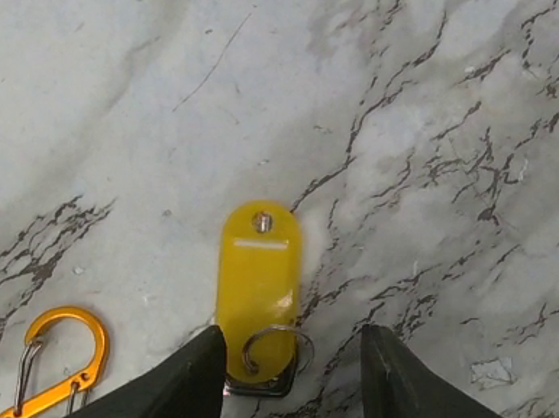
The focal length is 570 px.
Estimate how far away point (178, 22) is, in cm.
16.2
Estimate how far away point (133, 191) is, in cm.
16.0
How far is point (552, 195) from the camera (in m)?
0.155
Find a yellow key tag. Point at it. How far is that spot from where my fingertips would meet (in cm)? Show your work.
Where the fingertips would meet: at (293, 338), depth ≈ 14.9 cm
Yellow key tag: at (262, 237), depth ≈ 15.4 cm
Ahead = object depth − fingertip depth = 15.4 − 14.9 = 0.5 cm
Right of the fingertips ≈ -0.9 cm
Down from the fingertips ≈ -2.7 cm
Distance = √(ahead² + right² + down²) = √(0.5² + (-0.9)² + (-2.7)²) = 2.9 cm
